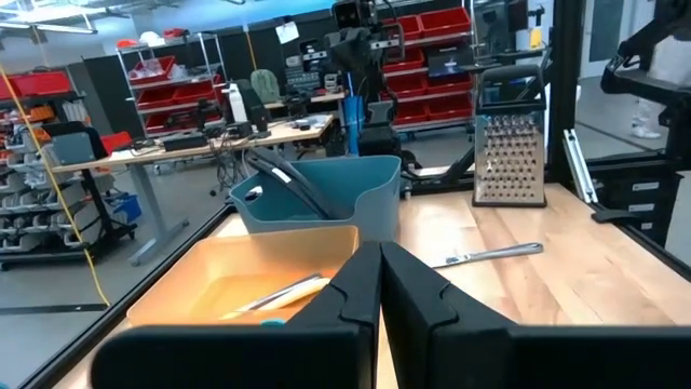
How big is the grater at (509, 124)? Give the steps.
Physical size ≈ 25.3 cm
Endpoints: (509, 66), (509, 205)
Size in the image = 205 - 66 = 139 px
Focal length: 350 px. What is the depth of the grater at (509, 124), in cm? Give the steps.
Distance = focal length * physical size / size in the image = 350 * 25.3 / 139 = 63.7 cm
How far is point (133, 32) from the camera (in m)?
4.71
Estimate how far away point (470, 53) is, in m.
4.25
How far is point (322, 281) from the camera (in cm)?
50.2
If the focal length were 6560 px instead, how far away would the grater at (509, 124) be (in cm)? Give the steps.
Distance = focal length * physical size / size in the image = 6560 * 25.3 / 139 = 1194.0 cm
